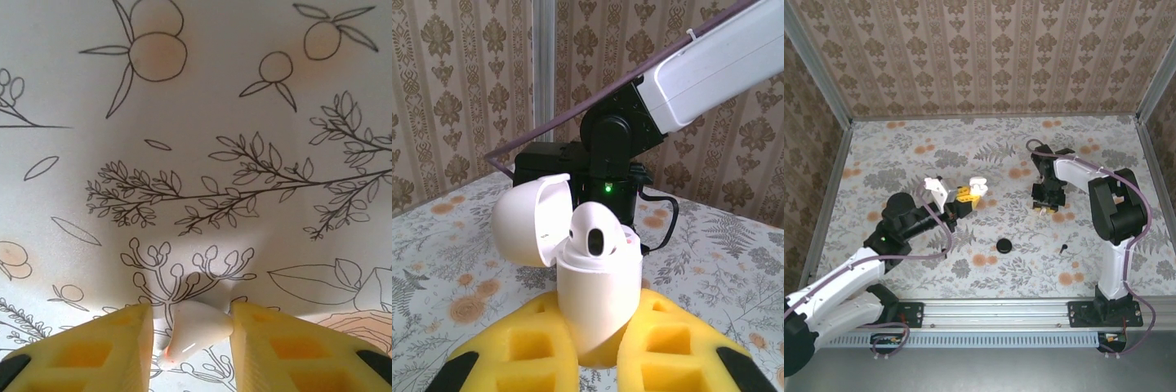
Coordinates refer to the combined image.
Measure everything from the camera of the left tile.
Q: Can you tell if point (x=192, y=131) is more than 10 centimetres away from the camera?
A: No
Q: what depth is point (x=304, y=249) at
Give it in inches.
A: In camera coordinates, point (x=304, y=249) has a depth of 3.2 inches.
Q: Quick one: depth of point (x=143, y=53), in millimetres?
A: From the lens, point (x=143, y=53) is about 61 millimetres away.
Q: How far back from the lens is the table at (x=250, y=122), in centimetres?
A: The range from the camera to the table at (x=250, y=122) is 6.7 centimetres.
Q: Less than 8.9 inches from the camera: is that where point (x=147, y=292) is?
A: Yes
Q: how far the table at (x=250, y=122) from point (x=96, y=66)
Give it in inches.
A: The real-world distance between the table at (x=250, y=122) and point (x=96, y=66) is approximately 1.3 inches.
